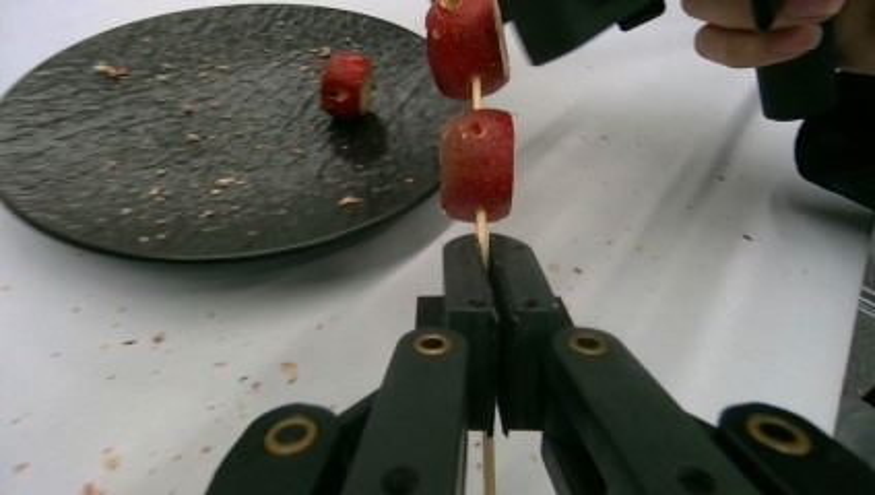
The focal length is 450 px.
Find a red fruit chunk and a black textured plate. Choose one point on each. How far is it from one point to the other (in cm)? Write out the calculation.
Red fruit chunk: at (477, 130), depth: about 9.8 cm
Black textured plate: at (184, 159), depth: about 19.2 cm
Gap in the image plane: about 11.9 cm
Depth gap = 19.2 - 9.8 = 9.4 cm
Total distance = sqrt(gap in the image plane^2 + depth gap^2) = sqrt(11.9^2 + 9.4^2) = 15.2 cm
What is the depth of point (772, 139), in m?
0.262
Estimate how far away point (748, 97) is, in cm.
29.3
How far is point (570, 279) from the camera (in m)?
0.180
